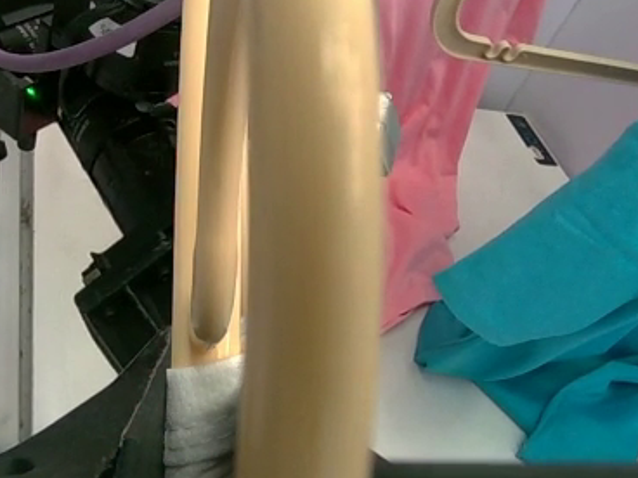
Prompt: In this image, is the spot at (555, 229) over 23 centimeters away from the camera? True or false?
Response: True.

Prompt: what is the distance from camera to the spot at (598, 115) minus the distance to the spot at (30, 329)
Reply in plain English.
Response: The depth of the spot at (598, 115) exceeds that of the spot at (30, 329) by 42.1 centimeters.

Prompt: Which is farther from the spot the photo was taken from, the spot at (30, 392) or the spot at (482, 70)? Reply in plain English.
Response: From the camera's viewpoint, the farther of the spot at (30, 392) and the spot at (482, 70) is the spot at (482, 70).

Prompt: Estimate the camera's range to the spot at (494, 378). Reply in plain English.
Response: Measured from the camera, the spot at (494, 378) is 61.0 centimeters away.

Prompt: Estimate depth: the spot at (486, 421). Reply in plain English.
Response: The depth of the spot at (486, 421) is 62.0 centimeters.

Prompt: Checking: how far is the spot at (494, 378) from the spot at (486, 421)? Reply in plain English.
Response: The straight-line distance between the spot at (494, 378) and the spot at (486, 421) is 4.3 centimeters.

